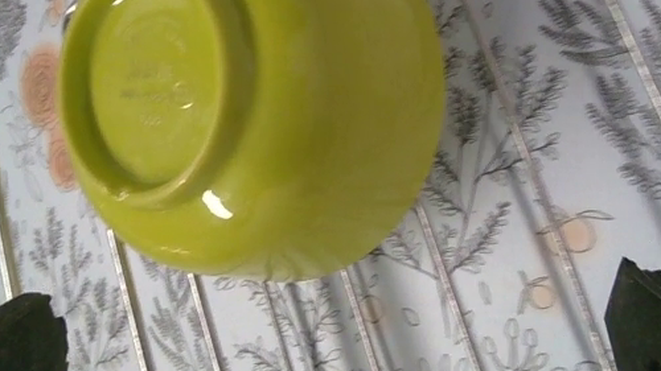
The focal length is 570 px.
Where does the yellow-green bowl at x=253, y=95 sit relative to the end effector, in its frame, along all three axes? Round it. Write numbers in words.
left by two centimetres, up by three centimetres and forward by three centimetres
